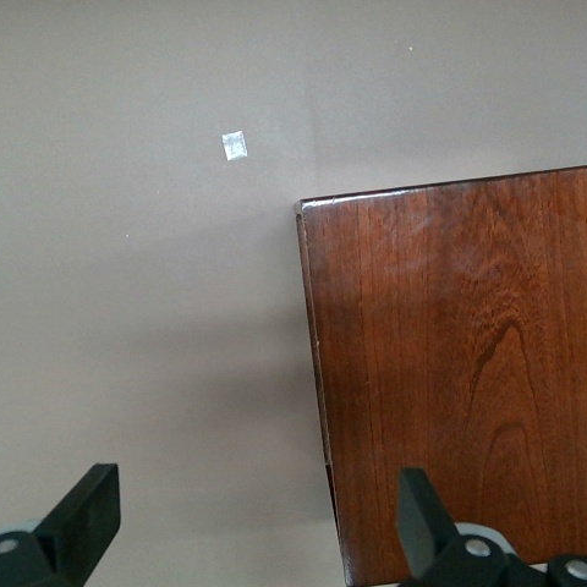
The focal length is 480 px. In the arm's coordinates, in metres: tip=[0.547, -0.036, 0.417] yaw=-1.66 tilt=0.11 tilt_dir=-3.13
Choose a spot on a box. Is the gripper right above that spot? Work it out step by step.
Box: at (470, 366)
Spot straight below the gripper: (277, 281)
Offset right in the picture ≈ 0.158 m
Offset up in the picture ≈ -0.040 m
Picture right, in the arm's axes = (cos(yaw), sin(yaw)) = (cos(-1.66), sin(-1.66)) = (-0.089, -0.996)
Picture up, in the arm's axes = (-sin(yaw), cos(yaw)) = (0.996, -0.089)
Move = offset right × picture right + offset up × picture up = 0.158 × (-0.089, -0.996) + (-0.040) × (0.996, -0.089) = (-0.054, -0.154) m
Target = tip + move = (0.547, -0.036) + (-0.054, -0.154) = (0.493, -0.190) m
Distance to move = √((-0.054)² + (-0.154)²) = 0.163 m
Lined up (within 0.02 m)? 0.163 ≥ 0.02, so no
